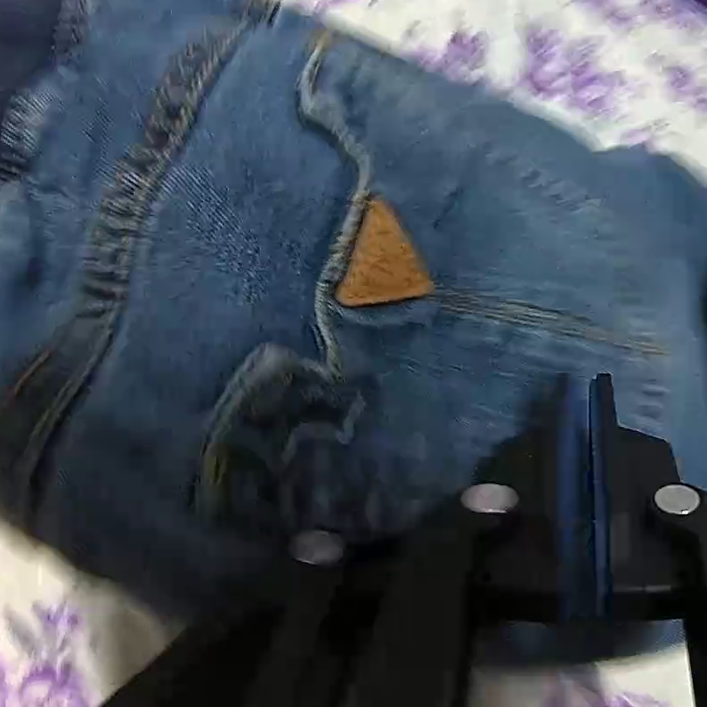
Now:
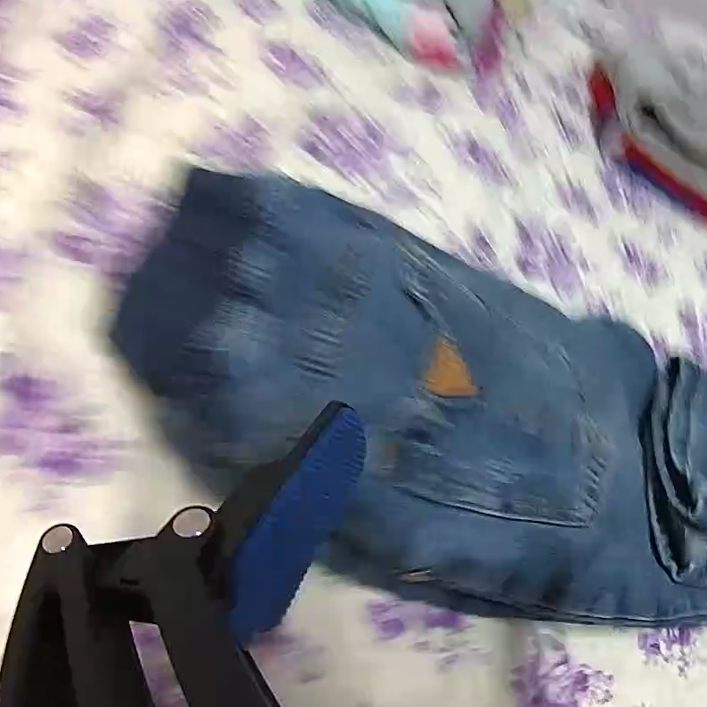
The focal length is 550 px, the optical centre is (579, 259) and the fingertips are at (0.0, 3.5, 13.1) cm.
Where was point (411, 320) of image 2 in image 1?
[316, 168]
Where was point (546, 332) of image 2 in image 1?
[558, 170]
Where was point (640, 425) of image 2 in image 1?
[705, 321]
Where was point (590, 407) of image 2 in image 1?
[636, 294]
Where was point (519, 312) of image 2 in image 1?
[513, 140]
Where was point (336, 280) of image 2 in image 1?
[165, 113]
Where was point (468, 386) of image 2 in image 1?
[418, 278]
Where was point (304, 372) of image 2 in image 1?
[84, 302]
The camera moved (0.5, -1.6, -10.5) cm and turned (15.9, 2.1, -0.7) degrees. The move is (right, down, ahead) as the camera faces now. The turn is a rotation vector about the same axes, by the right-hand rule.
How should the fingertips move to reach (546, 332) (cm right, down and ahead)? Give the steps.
Same point in image 1: (558, 170)
Lens distortion: small
Without the rotation = (558, 170) rotated by (-15.9, -2.1, 0.7) degrees = (538, 323)
Disparity in y = 323 - 332 = -9 px, too small to triangulate
Depth ≈ 27.2 cm
Right of the camera = (x - centre x) · depth / focal length = (546 - 579) · 27.2 / 550 = -1.6 cm
Down from the camera = (y - centre y) · depth / focal length = (332 - 259) · 27.2 / 550 = 3.6 cm
From the fingertips = (right, down, depth) - fingertips = (-1.6, 3.6, 27.2) - (0.0, 3.5, 13.1) = (-1.6, 0.1, 14.1) cm
If I closed now, would that point be between the fingertips? no
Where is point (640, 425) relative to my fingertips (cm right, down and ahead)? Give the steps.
Same point in image 1: (705, 321)
Lens distortion: too large to triangulate
Depth ≈ 28.7 cm
Right of the camera ≈ 3.3 cm
Down from the camera ≈ 9.0 cm
From the fingertips = (right, down, depth) - fingertips = (3.3, 9.0, 28.7) - (0.0, 3.5, 13.1) = (3.3, 5.5, 15.6) cm
If I closed now, would that point be between the fingertips? no
